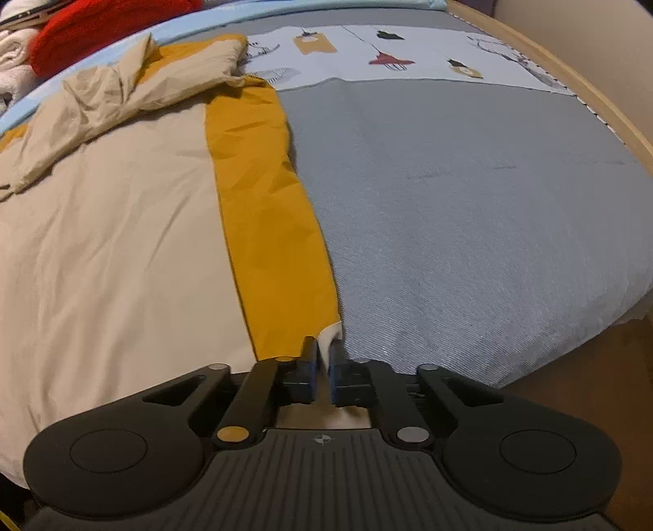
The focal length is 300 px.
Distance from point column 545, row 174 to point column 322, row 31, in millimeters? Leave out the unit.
493
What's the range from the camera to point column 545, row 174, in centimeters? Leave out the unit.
25.5
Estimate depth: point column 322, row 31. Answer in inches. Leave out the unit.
18.4
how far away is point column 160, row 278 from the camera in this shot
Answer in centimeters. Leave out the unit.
18.2
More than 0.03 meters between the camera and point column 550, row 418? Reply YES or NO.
YES
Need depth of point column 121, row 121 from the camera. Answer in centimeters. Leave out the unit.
29.9
